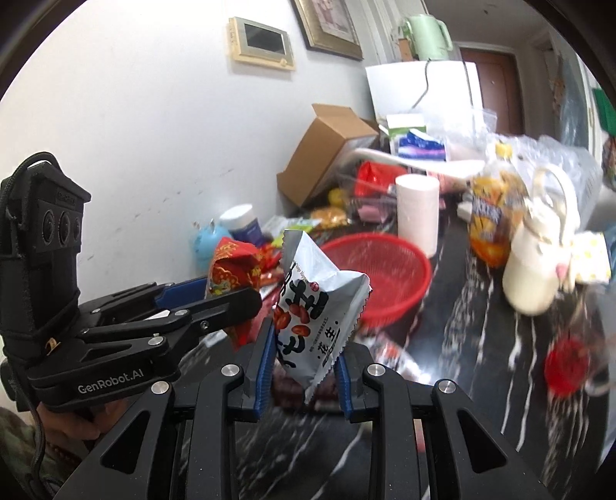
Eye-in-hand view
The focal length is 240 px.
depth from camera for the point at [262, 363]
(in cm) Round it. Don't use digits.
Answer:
Eight centimetres
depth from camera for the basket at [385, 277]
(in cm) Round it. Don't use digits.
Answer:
Thirty-six centimetres
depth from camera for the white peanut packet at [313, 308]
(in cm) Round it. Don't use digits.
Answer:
Ten centimetres
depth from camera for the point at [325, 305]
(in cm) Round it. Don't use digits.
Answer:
Nine centimetres
